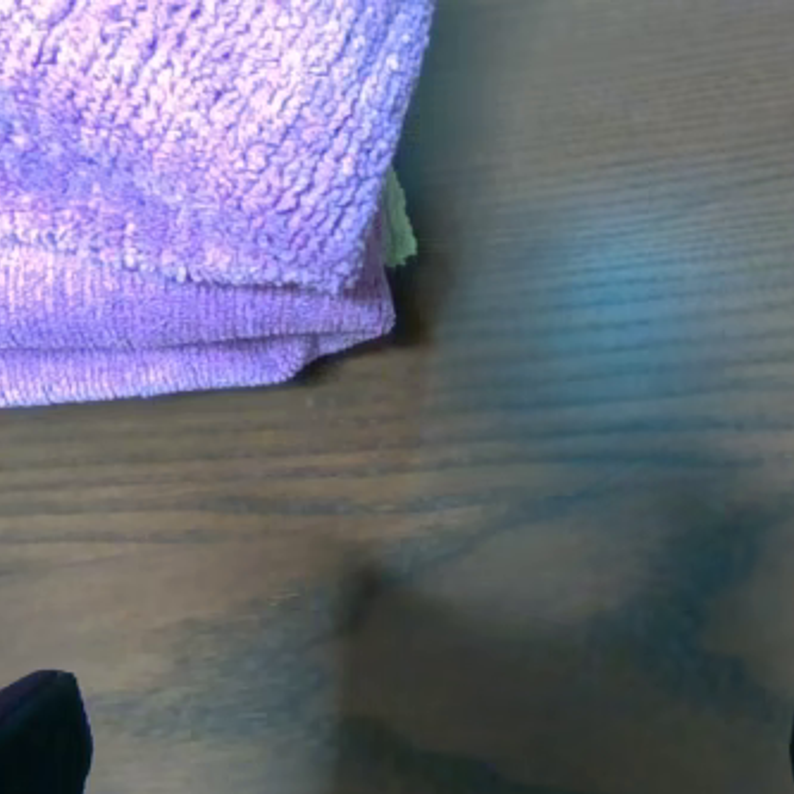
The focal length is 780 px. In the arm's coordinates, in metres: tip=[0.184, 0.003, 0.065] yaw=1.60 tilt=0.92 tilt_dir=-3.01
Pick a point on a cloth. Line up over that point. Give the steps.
Cloth: pixel (20, 201)
Where the gripper would land: (470, 749)
Gap right in the picture ≈ -0.070 m
Gap up in the picture ≈ 0.084 m
Picture right, in the arm's axes = (cos(yaw), sin(yaw)) = (cos(1.60), sin(1.60)) = (-0.029, 1.000)
Picture up, in the arm's axes = (-sin(yaw), cos(yaw)) = (-1.000, -0.029)
Move = gap right · picture right + gap up · picture up = -0.070 · (-0.029, 1.000) + 0.084 · (-1.000, -0.029) = (-0.082, -0.072) m
New position = tip + move = (0.184, 0.003) + (-0.082, -0.072) = (0.102, -0.069) m
Distance to move = √((-0.082)² + (-0.072)²) = 0.109 m
Lined up already (within 0.02 m)? 0.109 ≥ 0.02, so no
